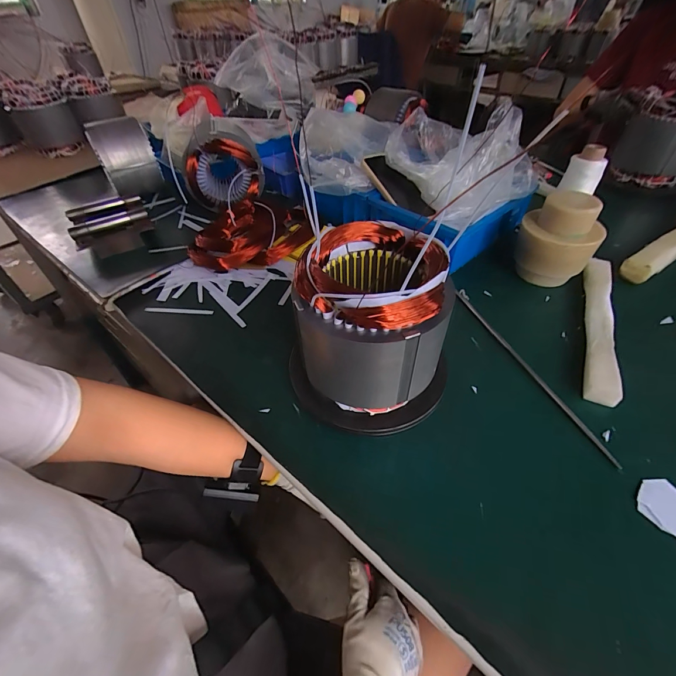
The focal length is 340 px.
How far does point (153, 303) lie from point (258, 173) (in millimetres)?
338

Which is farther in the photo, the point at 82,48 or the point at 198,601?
the point at 82,48

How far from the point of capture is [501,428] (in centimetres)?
38.2

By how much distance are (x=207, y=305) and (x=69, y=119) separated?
1.080 meters

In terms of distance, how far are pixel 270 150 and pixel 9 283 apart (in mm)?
1459

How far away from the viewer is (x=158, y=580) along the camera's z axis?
11.23 inches

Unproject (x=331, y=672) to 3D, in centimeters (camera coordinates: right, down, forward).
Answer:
(-0.7, 36.7, 37.6)

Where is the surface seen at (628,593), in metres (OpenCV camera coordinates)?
(0.233, 0.206, 0.276)

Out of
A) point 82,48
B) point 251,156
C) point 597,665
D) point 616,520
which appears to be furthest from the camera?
point 82,48

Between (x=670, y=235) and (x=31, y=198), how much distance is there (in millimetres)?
1645

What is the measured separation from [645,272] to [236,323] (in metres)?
0.647

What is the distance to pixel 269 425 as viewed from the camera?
39.1 cm

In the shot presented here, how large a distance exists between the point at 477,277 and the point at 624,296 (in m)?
0.223

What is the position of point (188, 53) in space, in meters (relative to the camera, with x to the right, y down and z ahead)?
(-0.818, -1.560, 1.880)

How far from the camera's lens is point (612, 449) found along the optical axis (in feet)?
1.184

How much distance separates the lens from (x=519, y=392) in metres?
0.415

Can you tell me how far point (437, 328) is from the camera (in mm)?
301

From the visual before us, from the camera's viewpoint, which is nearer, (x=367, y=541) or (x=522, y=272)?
(x=367, y=541)

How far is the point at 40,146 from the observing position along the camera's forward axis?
3.702ft

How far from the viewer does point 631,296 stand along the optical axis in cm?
53.8

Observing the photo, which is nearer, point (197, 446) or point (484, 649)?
point (484, 649)

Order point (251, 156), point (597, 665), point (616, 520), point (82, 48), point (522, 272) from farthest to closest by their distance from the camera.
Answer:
point (82, 48) → point (251, 156) → point (522, 272) → point (616, 520) → point (597, 665)

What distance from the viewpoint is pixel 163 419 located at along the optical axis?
355 mm
